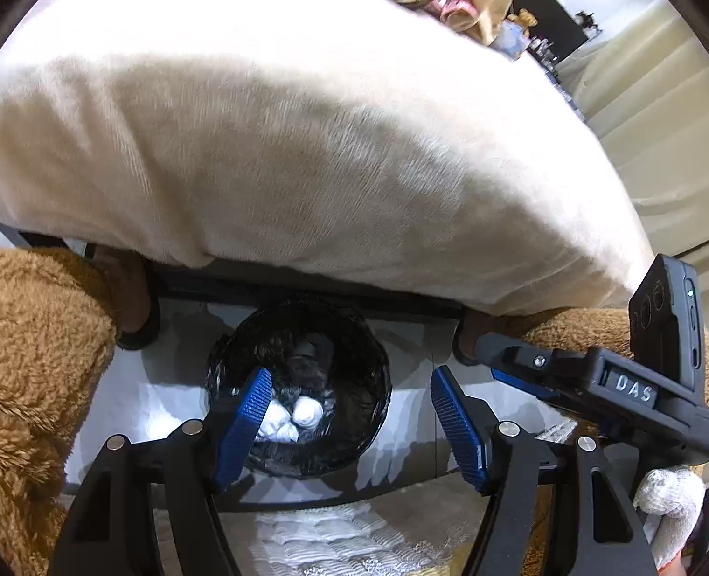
the wide cream plush cushion at 305,164 depth estimate	116 mm.
farther target (the pale grey floor at 133,407, the point at 446,142)	The pale grey floor at 133,407.
farther target (the crinkled black plastic bag at 301,388, the point at 487,218)	The crinkled black plastic bag at 301,388.
depth of the point at 252,489	389 mm.
greater camera distance (the point at 519,198, the point at 435,57)	The point at 519,198.
